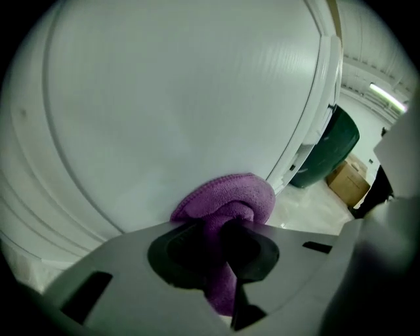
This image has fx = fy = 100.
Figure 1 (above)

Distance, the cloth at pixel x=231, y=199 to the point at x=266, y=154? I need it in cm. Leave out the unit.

5.8

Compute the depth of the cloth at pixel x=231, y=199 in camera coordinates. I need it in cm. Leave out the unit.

9.3

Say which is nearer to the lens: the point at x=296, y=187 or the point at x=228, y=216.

point at x=228, y=216

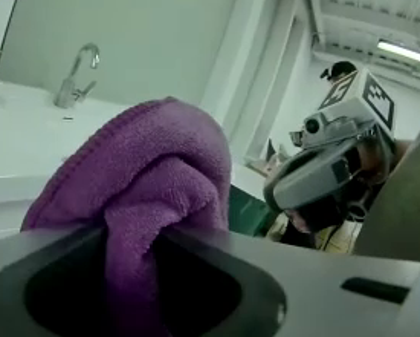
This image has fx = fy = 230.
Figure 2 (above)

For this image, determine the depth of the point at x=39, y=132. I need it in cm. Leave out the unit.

46.2

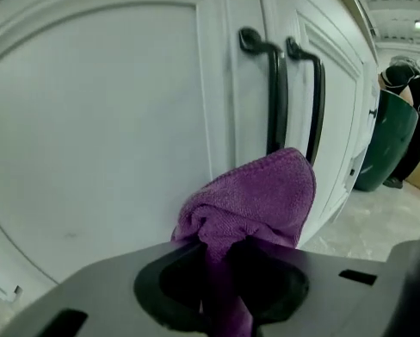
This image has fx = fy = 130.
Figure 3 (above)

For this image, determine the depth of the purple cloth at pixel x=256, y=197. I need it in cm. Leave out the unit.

8.8

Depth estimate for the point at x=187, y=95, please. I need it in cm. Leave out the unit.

5.8

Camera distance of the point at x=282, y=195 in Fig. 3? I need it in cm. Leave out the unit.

8.8

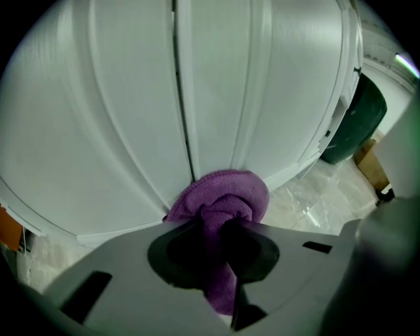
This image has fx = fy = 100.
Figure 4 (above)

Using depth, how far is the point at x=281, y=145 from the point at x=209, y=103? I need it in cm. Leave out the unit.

11.0

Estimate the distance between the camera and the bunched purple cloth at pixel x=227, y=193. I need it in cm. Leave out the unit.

9.1

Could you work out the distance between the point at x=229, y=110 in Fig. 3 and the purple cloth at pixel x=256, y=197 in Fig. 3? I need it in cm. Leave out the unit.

6.1

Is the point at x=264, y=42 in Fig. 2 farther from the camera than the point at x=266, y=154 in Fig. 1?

Yes.

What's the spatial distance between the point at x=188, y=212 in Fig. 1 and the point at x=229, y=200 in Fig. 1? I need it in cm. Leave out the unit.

4.2

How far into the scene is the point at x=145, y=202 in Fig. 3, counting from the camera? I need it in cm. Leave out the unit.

7.2

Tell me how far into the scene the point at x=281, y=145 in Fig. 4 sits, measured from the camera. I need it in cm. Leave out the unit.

10.9

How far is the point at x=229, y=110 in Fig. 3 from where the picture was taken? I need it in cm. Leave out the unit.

6.8

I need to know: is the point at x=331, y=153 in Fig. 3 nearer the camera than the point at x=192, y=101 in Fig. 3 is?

No.

